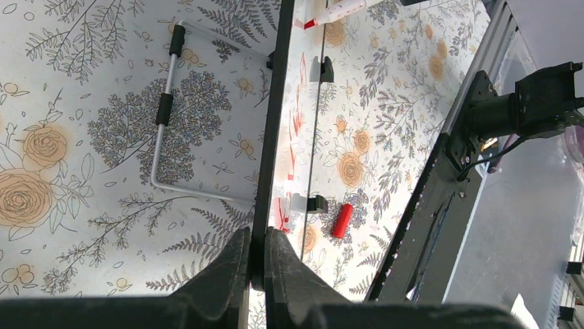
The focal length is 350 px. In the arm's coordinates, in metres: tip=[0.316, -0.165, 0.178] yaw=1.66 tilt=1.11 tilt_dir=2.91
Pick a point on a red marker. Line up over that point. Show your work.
Red marker: at (346, 210)
Spot straight below the gripper: (155, 240)
Error right in the picture ≈ 0.212 m
Error up in the picture ≈ 0.035 m
Picture right, in the arm's axes = (cos(yaw), sin(yaw)) = (cos(1.66), sin(1.66)) = (-0.089, 0.996)
Picture up, in the arm's axes = (-sin(yaw), cos(yaw)) = (-0.996, -0.089)
Move = error right × picture right + error up × picture up = 0.212 × (-0.089, 0.996) + 0.035 × (-0.996, -0.089) = (-0.054, 0.208) m
Goal = tip + move = (0.316, -0.165) + (-0.054, 0.208) = (0.262, 0.043) m
Length of the move = √((-0.054)² + 0.208²) = 0.215 m
Already lined up (within 0.02 m)? 0.215 ≥ 0.02, so no
